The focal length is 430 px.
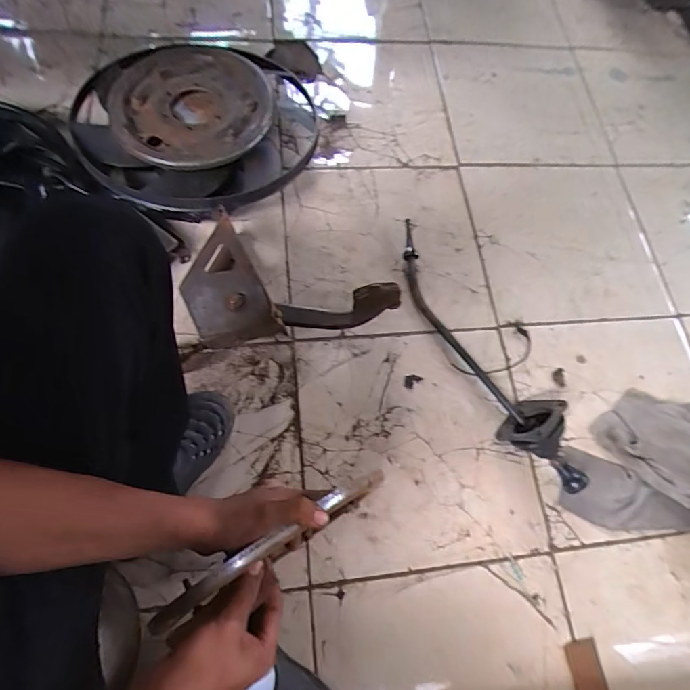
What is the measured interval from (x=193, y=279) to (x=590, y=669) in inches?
34.28

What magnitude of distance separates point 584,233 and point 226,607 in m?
0.922

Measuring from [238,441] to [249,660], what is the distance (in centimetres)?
36.9

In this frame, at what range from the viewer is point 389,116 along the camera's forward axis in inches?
37.37

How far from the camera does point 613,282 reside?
0.871m

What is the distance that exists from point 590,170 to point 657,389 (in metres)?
0.493

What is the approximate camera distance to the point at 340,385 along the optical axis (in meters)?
0.759

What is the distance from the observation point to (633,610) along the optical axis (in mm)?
672

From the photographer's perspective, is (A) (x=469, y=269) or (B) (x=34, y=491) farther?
(A) (x=469, y=269)

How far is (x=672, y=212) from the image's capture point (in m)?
0.924

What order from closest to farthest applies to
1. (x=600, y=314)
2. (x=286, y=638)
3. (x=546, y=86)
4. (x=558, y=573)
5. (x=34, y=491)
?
(x=34, y=491)
(x=286, y=638)
(x=558, y=573)
(x=600, y=314)
(x=546, y=86)

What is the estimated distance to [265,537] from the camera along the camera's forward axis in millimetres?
392

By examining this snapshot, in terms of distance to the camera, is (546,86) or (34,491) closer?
(34,491)

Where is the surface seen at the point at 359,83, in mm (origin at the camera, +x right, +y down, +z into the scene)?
(42, -760, 1257)

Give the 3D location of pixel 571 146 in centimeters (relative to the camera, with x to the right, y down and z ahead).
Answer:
(49.5, -43.4, 93.8)

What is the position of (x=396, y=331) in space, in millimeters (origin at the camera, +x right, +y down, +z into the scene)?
(97, -25, 807)

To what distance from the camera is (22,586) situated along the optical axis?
354 mm

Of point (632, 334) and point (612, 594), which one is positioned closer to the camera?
point (612, 594)

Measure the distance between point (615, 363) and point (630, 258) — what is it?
0.238m

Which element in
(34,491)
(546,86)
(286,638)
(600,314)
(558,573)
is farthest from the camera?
(546,86)

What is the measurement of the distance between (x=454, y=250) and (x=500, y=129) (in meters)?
0.289

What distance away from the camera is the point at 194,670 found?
348 mm

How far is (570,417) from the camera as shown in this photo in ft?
2.535
